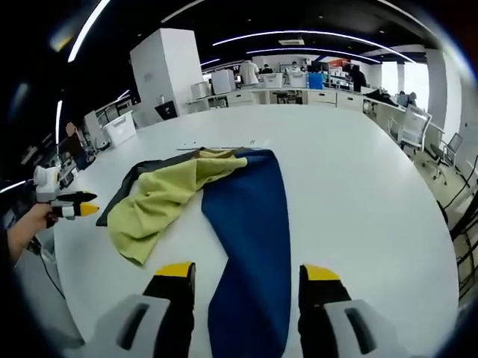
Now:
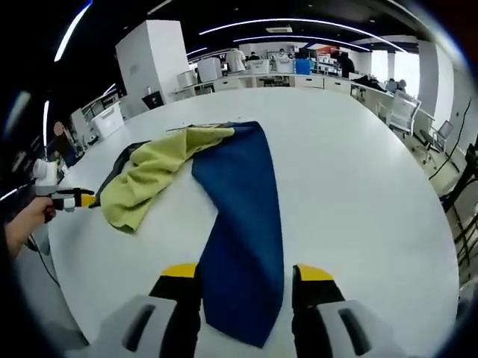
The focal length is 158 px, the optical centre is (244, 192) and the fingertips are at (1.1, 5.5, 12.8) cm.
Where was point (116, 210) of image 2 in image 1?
[123, 239]
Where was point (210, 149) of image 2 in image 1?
[221, 180]
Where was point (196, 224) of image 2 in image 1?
[205, 263]
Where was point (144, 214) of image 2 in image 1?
[152, 248]
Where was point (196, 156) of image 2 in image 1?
[206, 188]
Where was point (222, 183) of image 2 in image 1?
[233, 223]
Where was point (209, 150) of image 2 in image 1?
[220, 181]
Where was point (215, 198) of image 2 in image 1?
[225, 241]
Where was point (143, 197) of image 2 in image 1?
[150, 230]
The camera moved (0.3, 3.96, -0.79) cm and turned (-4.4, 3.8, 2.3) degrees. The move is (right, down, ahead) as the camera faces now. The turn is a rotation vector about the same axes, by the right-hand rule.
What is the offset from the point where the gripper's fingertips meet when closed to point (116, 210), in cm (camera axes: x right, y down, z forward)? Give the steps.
Same point in image 1: (123, 239)
Lens distortion: too large to triangulate
Estimated depth ≈ 19.3 cm
Right of the camera ≈ -21.0 cm
Down from the camera ≈ 3.0 cm
From the fingertips = (right, down, depth) - fingertips = (-21.0, 3.0, 19.3) - (1.1, 5.5, 12.8) = (-22.1, -2.5, 6.5) cm
Would closing now pinch that exact spot? no
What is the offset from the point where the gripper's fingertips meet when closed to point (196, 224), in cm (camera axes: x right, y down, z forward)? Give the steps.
Same point in image 1: (205, 263)
Lens distortion: too large to triangulate
Estimated depth ≈ 17.9 cm
Right of the camera ≈ -5.8 cm
Down from the camera ≈ 3.8 cm
From the fingertips = (right, down, depth) - fingertips = (-5.8, 3.8, 17.9) - (1.1, 5.5, 12.8) = (-6.9, -1.7, 5.1) cm
Would closing now pinch that exact spot? no
